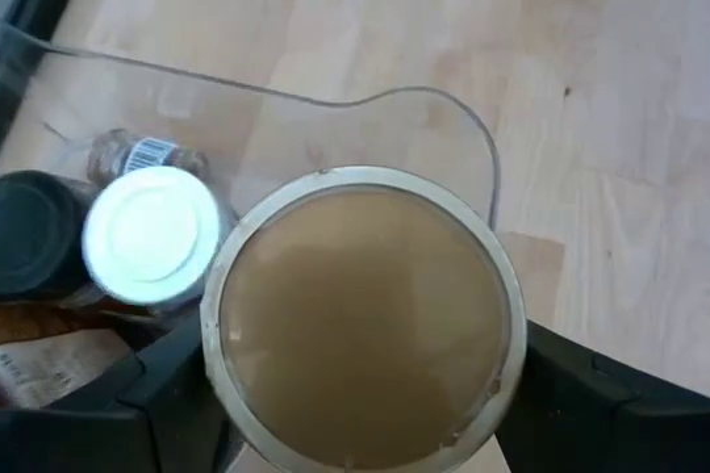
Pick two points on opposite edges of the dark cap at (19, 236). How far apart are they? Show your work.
Real size: about 4.4 cm
Edge pixels: (16, 171), (23, 297)
Apparent size = sqrt((23 - 16)^2 + (297 - 171)^2) = 126 px
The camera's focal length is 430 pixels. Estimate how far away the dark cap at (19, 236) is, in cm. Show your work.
Depth = focal length * real size / apparent size = 430 * 4.4 / 126 = 15.0 cm
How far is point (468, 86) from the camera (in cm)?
25.4
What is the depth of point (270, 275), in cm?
8.0
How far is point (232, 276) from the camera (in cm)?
8.0
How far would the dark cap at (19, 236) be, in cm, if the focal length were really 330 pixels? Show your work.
Depth = focal length * real size / apparent size = 330 * 4.4 / 126 = 11.5 cm
